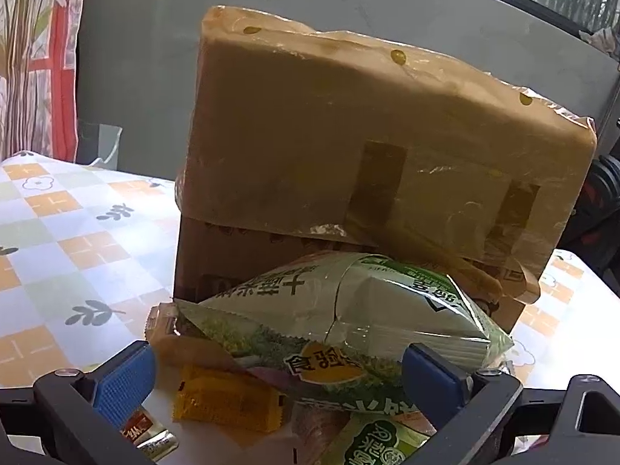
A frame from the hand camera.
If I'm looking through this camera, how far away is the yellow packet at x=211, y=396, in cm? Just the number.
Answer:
27.8
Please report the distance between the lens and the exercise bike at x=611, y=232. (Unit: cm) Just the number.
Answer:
136.4
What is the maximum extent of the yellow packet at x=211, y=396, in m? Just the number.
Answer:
0.070
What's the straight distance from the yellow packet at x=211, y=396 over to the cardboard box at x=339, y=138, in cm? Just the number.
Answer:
18.1
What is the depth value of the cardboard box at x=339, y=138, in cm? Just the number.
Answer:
27.1
